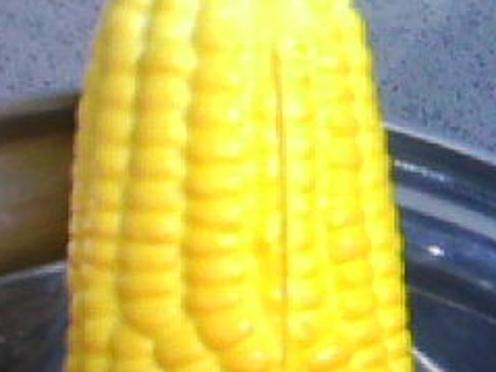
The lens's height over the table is 245 mm.
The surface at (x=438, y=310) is 111 mm above the table.
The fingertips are 143 mm off the table.
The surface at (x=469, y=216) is 129 mm above the table.
